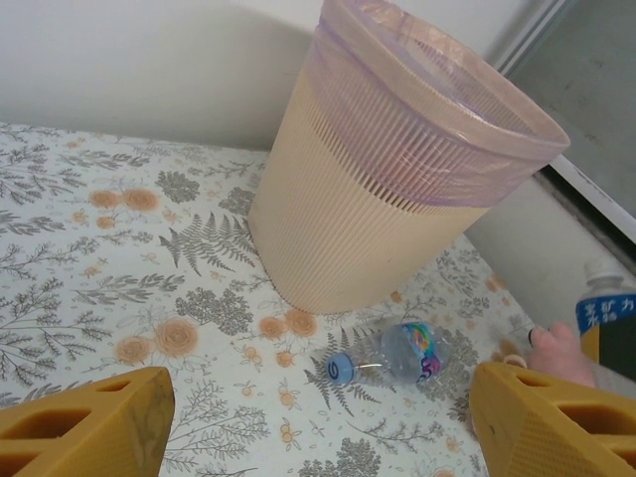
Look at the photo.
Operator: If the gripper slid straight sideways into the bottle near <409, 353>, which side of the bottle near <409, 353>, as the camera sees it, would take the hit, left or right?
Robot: left
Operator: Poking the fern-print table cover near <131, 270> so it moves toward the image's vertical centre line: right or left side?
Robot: left
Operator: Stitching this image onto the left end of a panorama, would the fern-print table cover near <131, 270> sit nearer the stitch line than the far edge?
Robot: no
